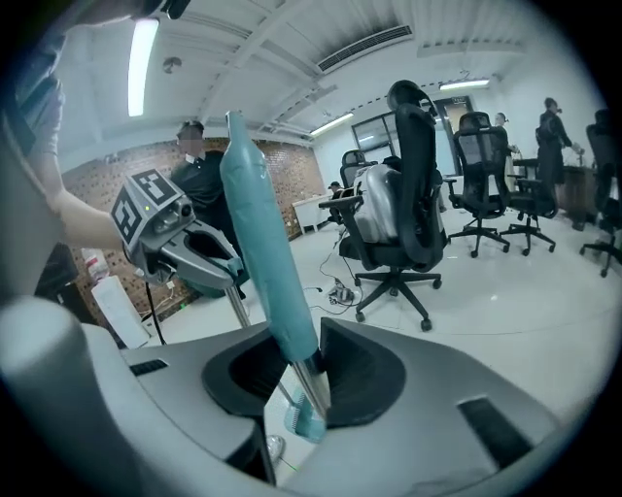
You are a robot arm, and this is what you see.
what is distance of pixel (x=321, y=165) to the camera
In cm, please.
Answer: 437.2 centimetres
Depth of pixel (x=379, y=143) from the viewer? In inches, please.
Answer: 135.1 inches
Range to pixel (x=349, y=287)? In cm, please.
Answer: 118.0 centimetres
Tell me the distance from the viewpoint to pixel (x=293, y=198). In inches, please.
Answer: 140.5 inches
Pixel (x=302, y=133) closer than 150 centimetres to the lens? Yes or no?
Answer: no
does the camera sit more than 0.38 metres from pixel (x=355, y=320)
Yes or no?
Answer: yes
